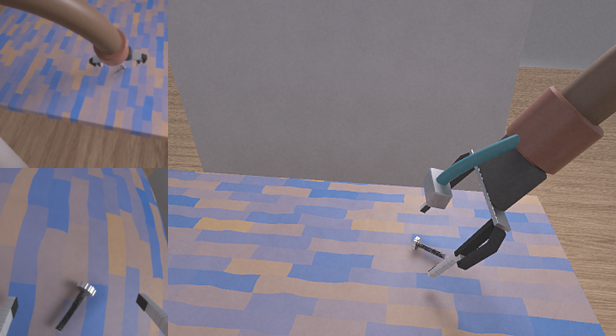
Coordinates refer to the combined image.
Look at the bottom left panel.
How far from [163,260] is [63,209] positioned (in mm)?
178

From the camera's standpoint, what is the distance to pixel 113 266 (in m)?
0.160

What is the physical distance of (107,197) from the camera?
7.75 inches

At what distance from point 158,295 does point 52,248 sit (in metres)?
0.164

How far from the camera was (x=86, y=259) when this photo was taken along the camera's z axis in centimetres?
15.0

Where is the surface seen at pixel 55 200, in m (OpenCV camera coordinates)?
(-0.034, -0.066, 0.161)

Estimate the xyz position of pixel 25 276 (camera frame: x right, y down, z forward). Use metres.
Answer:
(-0.055, 0.024, 0.120)

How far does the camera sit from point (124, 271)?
0.540ft

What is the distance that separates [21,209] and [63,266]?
0.269ft

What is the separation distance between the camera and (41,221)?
0.144 metres

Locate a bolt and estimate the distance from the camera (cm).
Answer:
(76,303), 11.9 cm

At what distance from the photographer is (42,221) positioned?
0.145 m

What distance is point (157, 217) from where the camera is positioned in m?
0.235

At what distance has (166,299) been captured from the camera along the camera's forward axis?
7.20 inches
